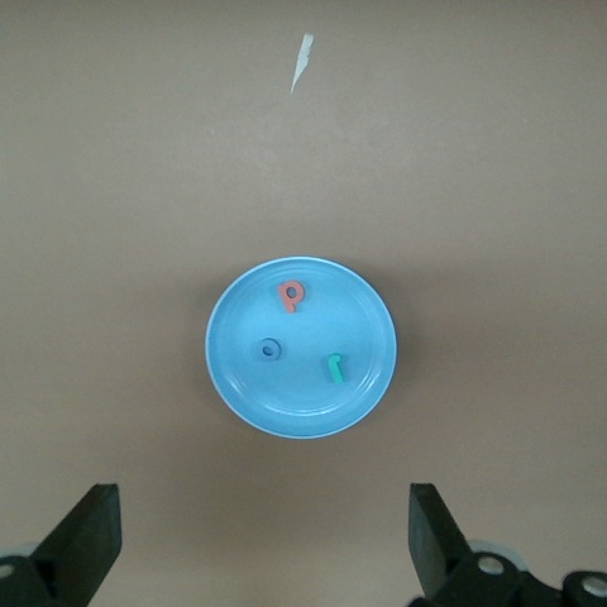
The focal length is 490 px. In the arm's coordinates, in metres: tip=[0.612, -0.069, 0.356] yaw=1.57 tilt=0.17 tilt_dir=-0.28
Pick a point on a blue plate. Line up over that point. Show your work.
Blue plate: at (300, 331)
Spot straight below the gripper: (302, 285)
Error right in the image ~ -0.004 m
Error up in the image ~ -0.052 m
Image right, in the arm's axes = (cos(yaw), sin(yaw)) = (cos(1.57), sin(1.57)) = (0.001, 1.000)
Image up, in the arm's axes = (-sin(yaw), cos(yaw)) = (-1.000, 0.001)
Move = error right * image right + error up * image up = -0.004 * (0.001, 1.000) + (-0.052) * (-1.000, 0.001) = (0.052, -0.004) m
Target = tip + move = (0.612, -0.069) + (0.052, -0.004) = (0.664, -0.073) m
Length of the move = sqrt(0.052**2 + (-0.004)**2) = 0.052 m
Lined up already (within 0.02 m)? 0.052 >= 0.02, so no
